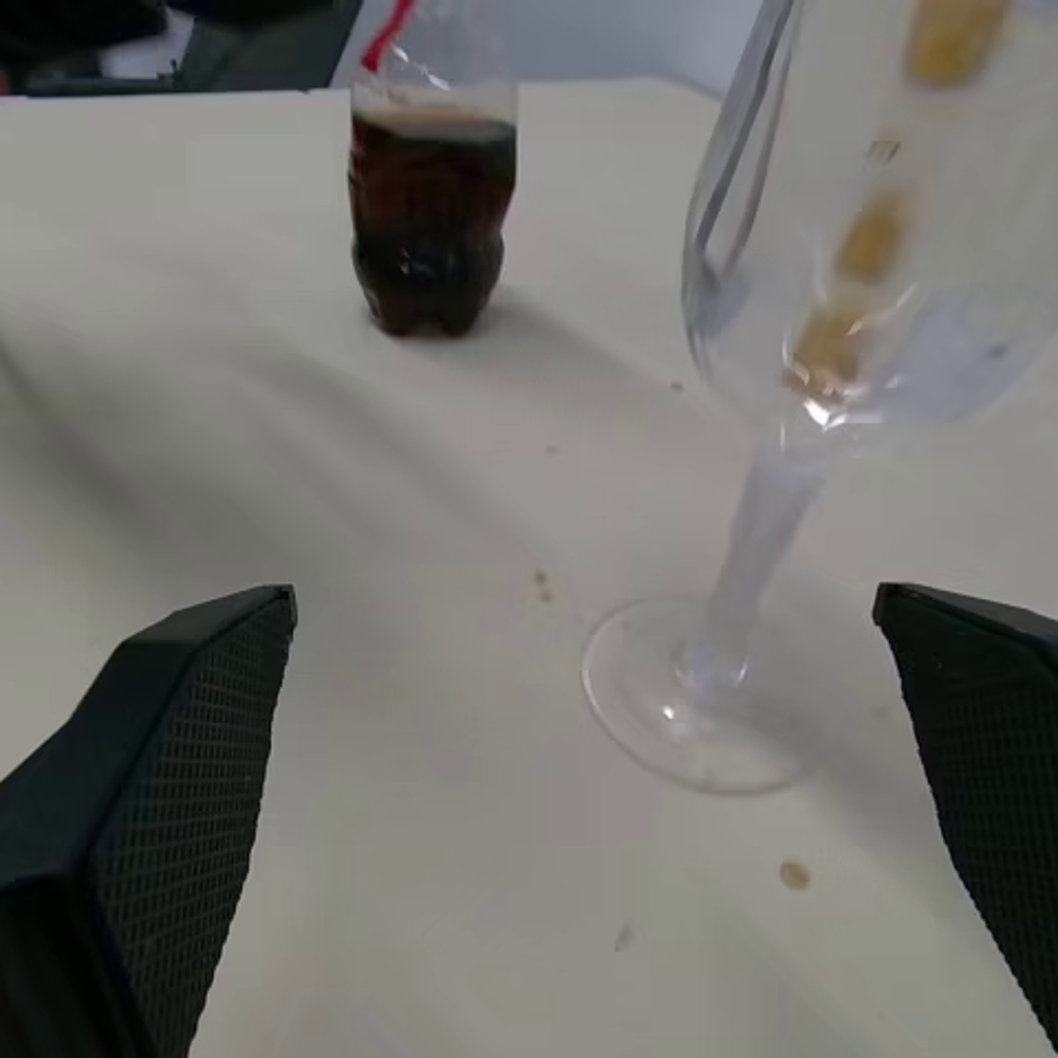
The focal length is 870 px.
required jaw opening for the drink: 0.059 m.
